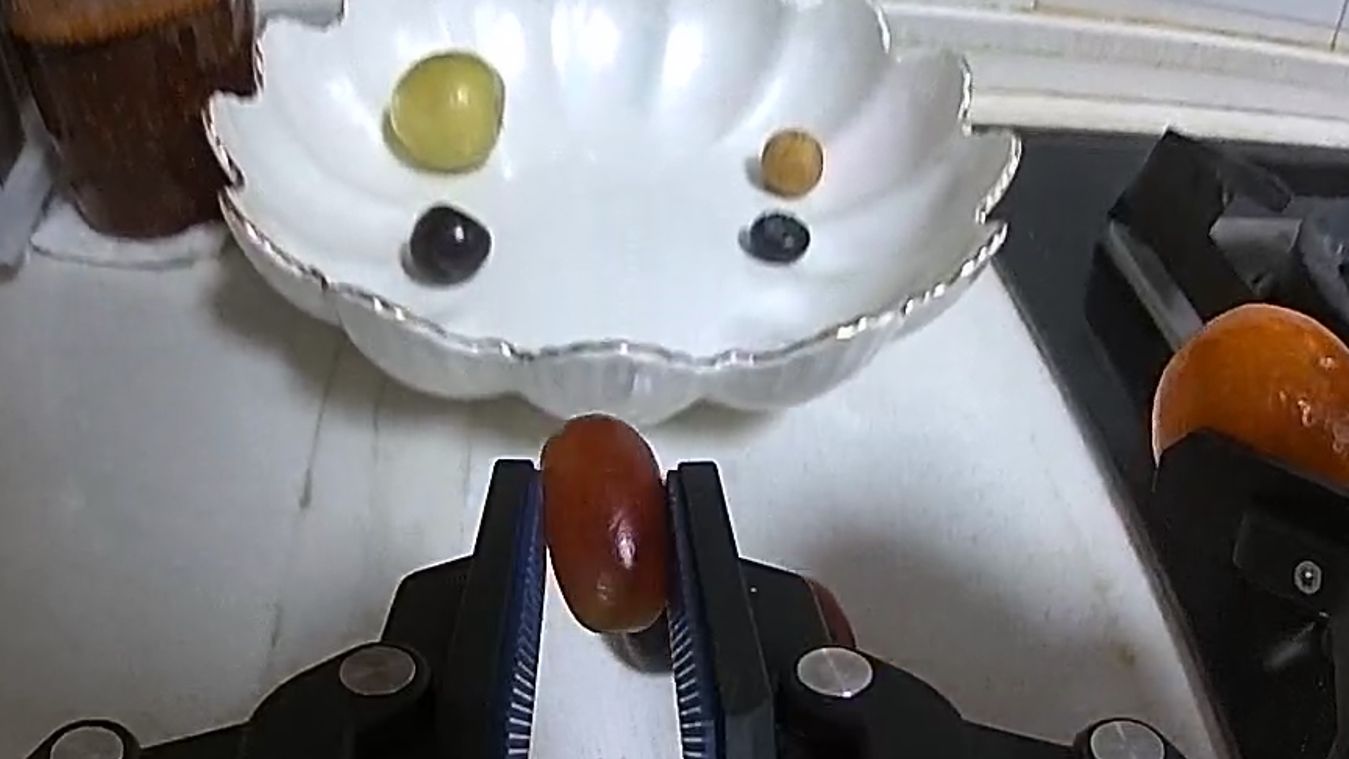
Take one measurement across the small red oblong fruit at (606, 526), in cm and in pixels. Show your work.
Actual size ≈ 2.9 cm
Opposite edges: (598, 415), (615, 636)
Apparent size = √((615 - 598)² + (636 - 415)²) = 222 px
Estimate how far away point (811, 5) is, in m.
0.419
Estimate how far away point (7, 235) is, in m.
0.327
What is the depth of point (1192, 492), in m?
0.131
